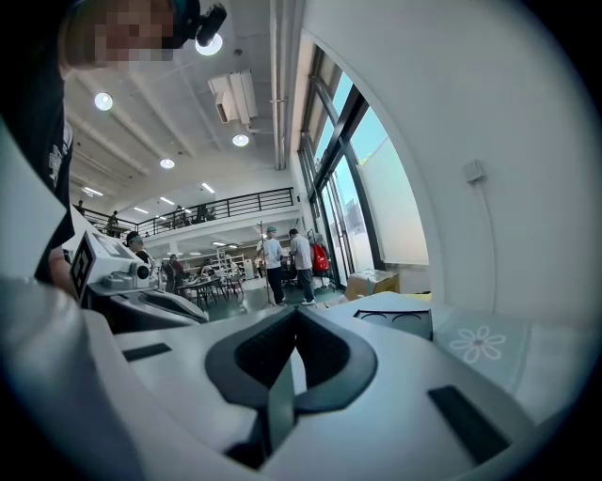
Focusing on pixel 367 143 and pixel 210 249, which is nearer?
pixel 367 143

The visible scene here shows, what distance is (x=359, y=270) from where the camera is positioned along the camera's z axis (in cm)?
219.4

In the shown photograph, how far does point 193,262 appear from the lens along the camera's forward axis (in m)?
4.911

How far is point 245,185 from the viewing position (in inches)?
210.41

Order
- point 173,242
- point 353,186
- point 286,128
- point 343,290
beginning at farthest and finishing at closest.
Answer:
point 173,242 > point 286,128 > point 343,290 > point 353,186

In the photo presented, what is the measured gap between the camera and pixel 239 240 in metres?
5.405

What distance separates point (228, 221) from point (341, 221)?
4209 mm

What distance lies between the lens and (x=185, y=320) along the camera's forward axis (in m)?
0.097

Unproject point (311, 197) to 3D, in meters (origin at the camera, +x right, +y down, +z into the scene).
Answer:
(0.363, -1.232, 4.177)

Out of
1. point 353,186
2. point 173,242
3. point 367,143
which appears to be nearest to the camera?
point 367,143

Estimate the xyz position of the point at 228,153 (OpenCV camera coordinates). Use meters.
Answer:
(-2.932, -3.489, 4.964)

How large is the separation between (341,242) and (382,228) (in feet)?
3.508

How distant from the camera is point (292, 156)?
4.665 meters

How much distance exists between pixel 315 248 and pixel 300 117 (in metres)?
3.691

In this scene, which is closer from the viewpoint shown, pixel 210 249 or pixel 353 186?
pixel 353 186

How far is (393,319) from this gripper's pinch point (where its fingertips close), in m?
0.413

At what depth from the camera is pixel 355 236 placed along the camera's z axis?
7.036ft

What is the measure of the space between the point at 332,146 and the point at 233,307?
4069mm

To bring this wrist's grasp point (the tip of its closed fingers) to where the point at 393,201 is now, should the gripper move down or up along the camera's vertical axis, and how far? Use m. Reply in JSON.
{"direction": "up", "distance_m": 0.434}

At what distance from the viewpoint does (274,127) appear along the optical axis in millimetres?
3577

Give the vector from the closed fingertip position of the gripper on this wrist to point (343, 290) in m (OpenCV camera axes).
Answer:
(0.981, 1.105, 2.862)

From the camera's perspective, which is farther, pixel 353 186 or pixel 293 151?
pixel 293 151

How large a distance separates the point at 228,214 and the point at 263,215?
1459 millimetres

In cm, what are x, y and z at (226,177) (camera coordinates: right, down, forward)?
(-295.7, -248.1, 510.1)

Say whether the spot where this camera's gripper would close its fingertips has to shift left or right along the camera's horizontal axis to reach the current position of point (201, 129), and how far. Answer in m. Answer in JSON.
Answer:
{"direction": "left", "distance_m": 3.230}

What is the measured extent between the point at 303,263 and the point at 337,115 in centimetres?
282.0

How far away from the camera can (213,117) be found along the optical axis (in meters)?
3.148
